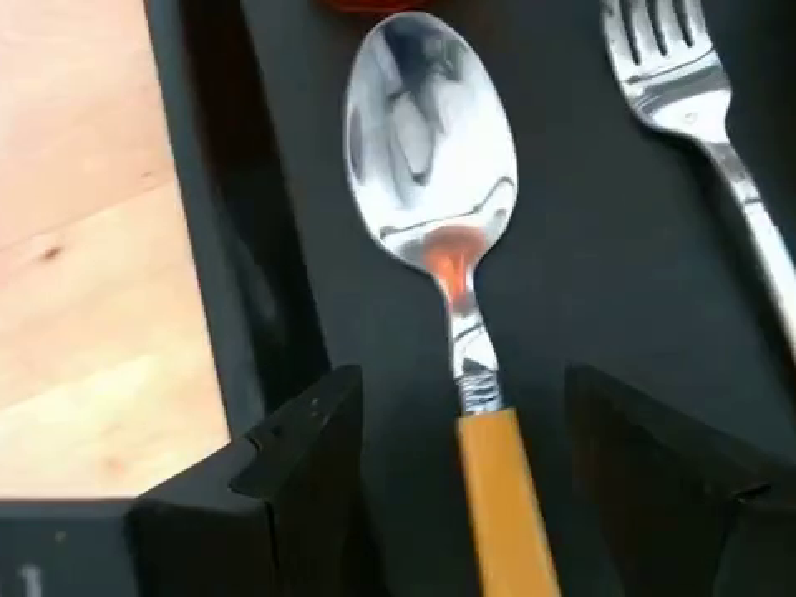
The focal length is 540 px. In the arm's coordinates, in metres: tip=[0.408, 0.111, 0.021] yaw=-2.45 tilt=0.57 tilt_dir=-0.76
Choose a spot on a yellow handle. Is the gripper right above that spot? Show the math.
Yellow handle: pixel (518, 574)
Spot straight below the gripper: (466, 402)
Gap right in the picture ≈ 0.012 m
Gap up in the picture ≈ -0.039 m
Picture right, in the arm's axes = (cos(yaw), sin(yaw)) = (cos(-2.45), sin(-2.45)) = (-0.770, -0.638)
Picture up, in the arm's axes = (-sin(yaw), cos(yaw)) = (0.638, -0.770)
Move = gap right × picture right + gap up × picture up = 0.012 × (-0.770, -0.638) + (-0.039) × (0.638, -0.770) = (-0.034, 0.022) m
New position = tip + move = (0.408, 0.111) + (-0.034, 0.022) = (0.374, 0.133) m
Distance to move = √((-0.034)² + 0.022²) = 0.040 m
Lined up (within 0.02 m)? 0.040 ≥ 0.02, so no
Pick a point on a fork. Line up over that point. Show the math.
Fork: pixel (672, 80)
Spot straight below the gripper: (466, 402)
Gap right in the picture ≈ 0.058 m
Gap up in the picture ≈ 0.084 m
Picture right, in the arm's axes = (cos(yaw), sin(yaw)) = (cos(-2.45), sin(-2.45)) = (-0.770, -0.638)
Picture up, in the arm's axes = (-sin(yaw), cos(yaw)) = (0.638, -0.770)
Move = gap right × picture right + gap up × picture up = 0.058 × (-0.770, -0.638) + 0.084 × (0.638, -0.770) = (0.009, -0.102) m
New position = tip + move = (0.408, 0.111) + (0.009, -0.102) = (0.417, 0.009) m
Distance to move = √(0.009² + (-0.102)²) = 0.102 m
Lined up before the move (within 0.02 m)? 0.102 ≥ 0.02, so no
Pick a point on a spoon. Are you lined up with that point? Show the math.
Spoon: pixel (430, 151)
Spot straight below the gripper: (466, 402)
Gap right in the picture ≈ -0.008 m
Gap up in the picture ≈ 0.067 m
Picture right, in the arm's axes = (cos(yaw), sin(yaw)) = (cos(-2.45), sin(-2.45)) = (-0.770, -0.638)
Picture up, in the arm's axes = (-sin(yaw), cos(yaw)) = (0.638, -0.770)
Move = gap right × picture right + gap up × picture up = -0.008 × (-0.770, -0.638) + 0.067 × (0.638, -0.770) = (0.049, -0.046) m
New position = tip + move = (0.408, 0.111) + (0.049, -0.046) = (0.457, 0.065) m
Distance to move = √(0.049² + (-0.046)²) = 0.067 m
Lined up (within 0.02 m)? 0.067 ≥ 0.02, so no
